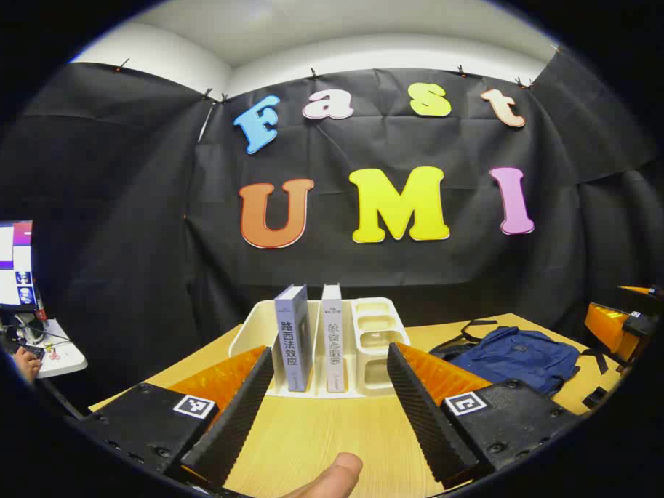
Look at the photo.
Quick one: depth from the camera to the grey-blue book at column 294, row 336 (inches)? 14.2 inches
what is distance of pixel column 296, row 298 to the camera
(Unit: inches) 15.8 inches
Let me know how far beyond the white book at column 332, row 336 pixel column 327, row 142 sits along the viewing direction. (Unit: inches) 18.2 inches
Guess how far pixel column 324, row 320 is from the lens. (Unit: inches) 14.4 inches
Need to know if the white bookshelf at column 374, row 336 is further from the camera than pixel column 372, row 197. no
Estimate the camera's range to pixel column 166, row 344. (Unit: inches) 25.6 inches
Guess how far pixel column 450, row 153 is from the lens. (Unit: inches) 28.8 inches
